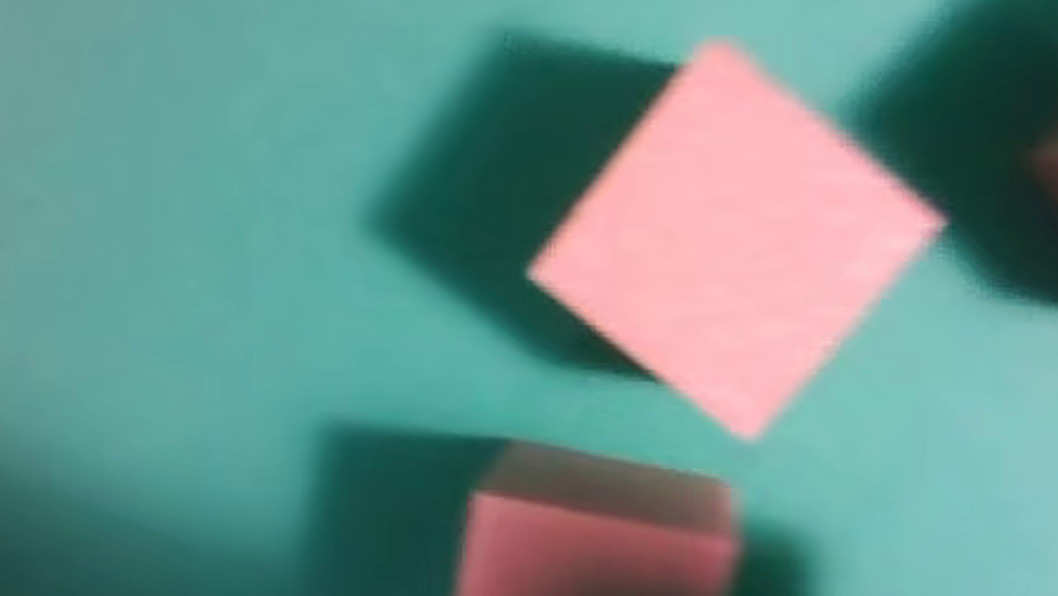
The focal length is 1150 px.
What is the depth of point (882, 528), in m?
0.158
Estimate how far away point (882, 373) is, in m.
0.153
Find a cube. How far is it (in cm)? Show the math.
Position in the image: (736, 236)
Endpoints: (636, 361), (828, 125)
Size in the image = sqrt((828 - 636)**2 + (361 - 125)**2) = 304 px
Physical size ~ 3.1 cm
Distance = focal length * physical size / size in the image = 1150 * 3.1 / 304 = 11.7 cm
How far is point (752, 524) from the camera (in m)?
0.158
